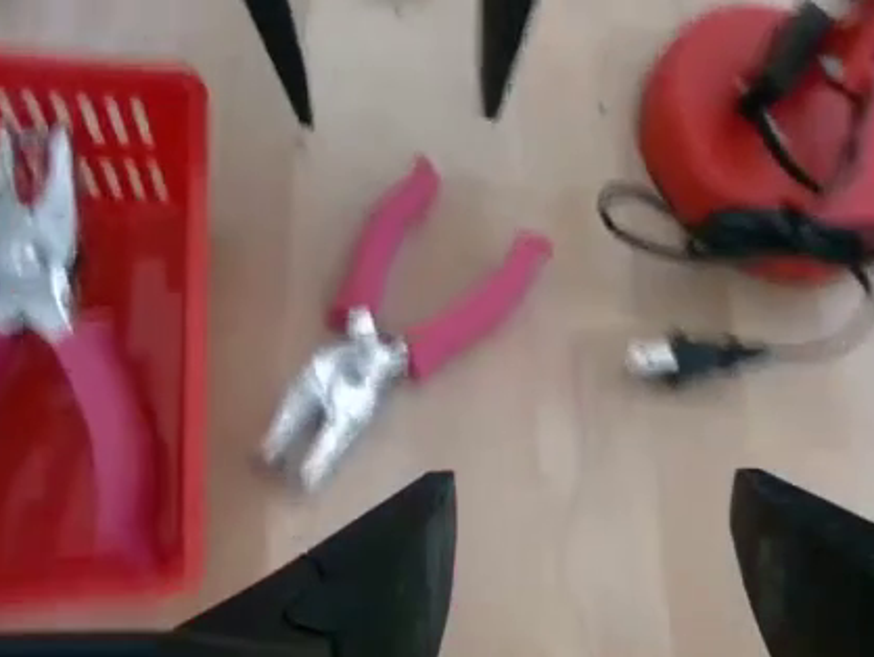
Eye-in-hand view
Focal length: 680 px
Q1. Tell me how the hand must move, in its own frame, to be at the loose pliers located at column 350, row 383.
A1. left: 69mm, then down: 25mm, then forward: 114mm

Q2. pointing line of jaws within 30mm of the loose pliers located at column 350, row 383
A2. no

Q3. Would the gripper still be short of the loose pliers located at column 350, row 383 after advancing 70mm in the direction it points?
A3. yes

